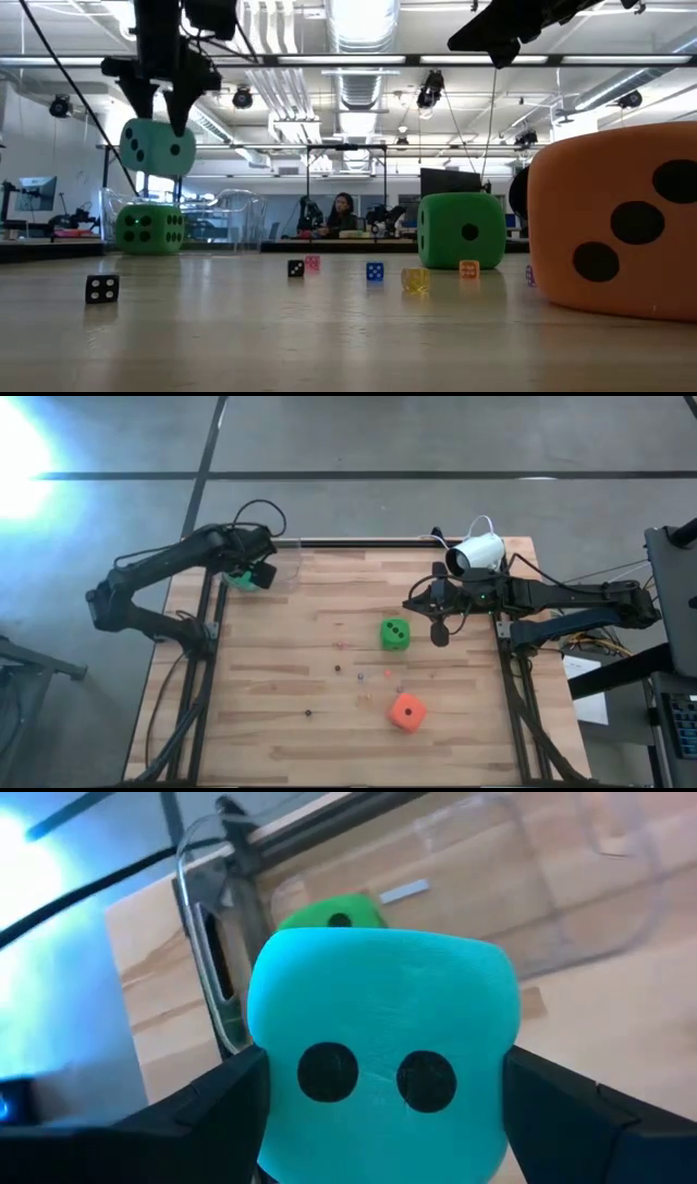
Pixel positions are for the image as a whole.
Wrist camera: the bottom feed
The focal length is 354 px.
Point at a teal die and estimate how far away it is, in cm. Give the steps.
Pixel: (380, 1053)
Opposite edges: (268, 1055), (504, 1055)
Span in pixels = 504 - 268 = 236 px
True span ≈ 6.4 cm
Distance = focal length · true span / span in pixels = 354 · 6.4 / 236 = 9.6 cm
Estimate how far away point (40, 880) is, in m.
1.606
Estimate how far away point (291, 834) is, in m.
0.322
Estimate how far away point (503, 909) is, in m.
0.281
